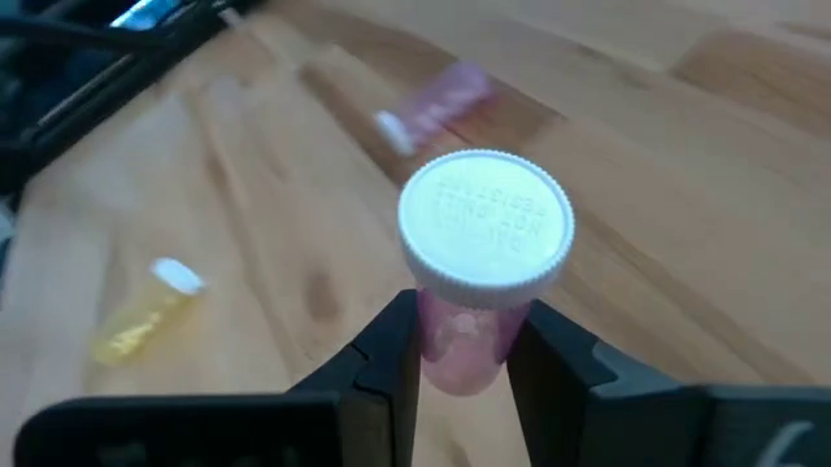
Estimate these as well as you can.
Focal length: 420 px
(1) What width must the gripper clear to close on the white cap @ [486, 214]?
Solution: 26 millimeters
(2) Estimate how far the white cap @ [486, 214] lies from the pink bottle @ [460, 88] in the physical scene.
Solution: 204 millimeters
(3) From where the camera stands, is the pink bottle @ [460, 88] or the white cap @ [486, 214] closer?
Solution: the white cap
